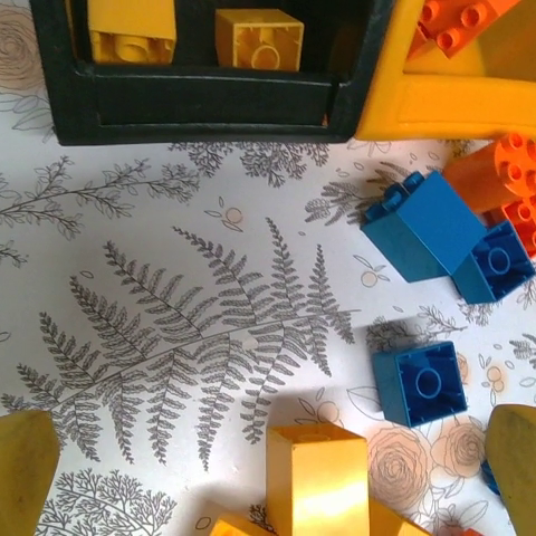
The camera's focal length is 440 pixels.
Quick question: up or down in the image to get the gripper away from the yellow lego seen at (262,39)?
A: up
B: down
B: down
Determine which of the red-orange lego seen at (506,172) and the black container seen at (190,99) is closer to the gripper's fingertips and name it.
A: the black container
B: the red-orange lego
A: the black container
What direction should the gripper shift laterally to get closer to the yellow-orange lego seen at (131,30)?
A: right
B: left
B: left
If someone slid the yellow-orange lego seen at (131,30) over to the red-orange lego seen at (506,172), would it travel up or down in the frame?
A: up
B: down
B: down
